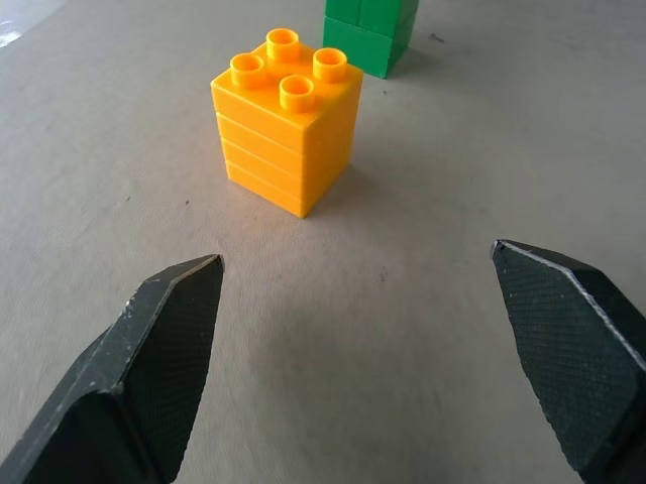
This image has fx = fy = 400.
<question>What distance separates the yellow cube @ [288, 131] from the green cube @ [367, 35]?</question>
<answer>8.5 cm</answer>
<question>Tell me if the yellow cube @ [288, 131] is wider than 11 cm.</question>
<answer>No</answer>
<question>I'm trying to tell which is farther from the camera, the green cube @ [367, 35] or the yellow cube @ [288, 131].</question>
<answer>The green cube</answer>
